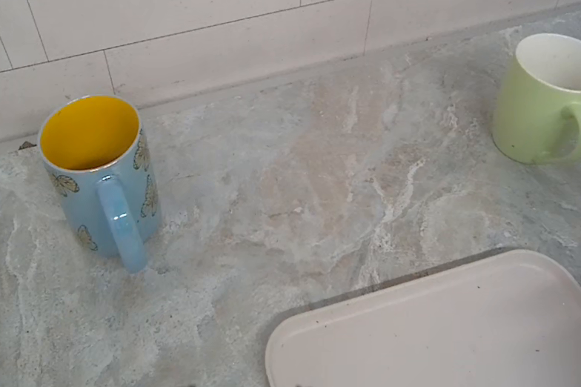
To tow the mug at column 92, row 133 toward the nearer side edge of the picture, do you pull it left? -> yes
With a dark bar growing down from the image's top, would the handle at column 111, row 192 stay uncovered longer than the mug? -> yes
